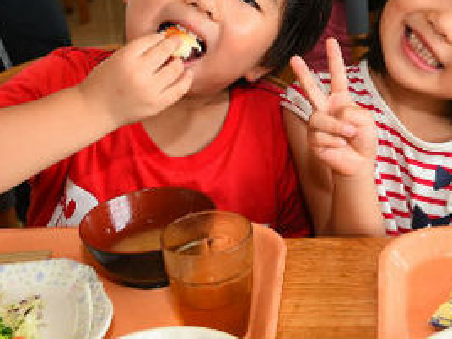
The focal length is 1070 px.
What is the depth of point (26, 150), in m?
0.866
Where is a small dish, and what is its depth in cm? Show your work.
Location: (137, 231)
Endpoints: (98, 262), (193, 189)
Span in pixels = sqrt((193 - 98)^2 + (262 - 189)^2) = 120 px
Actual span: about 9.5 cm
Distance from the camera = focal length * actual span / span in pixels = 1070 * 9.5 / 120 = 84.7 cm
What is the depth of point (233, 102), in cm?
108.0
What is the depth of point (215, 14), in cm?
94.5
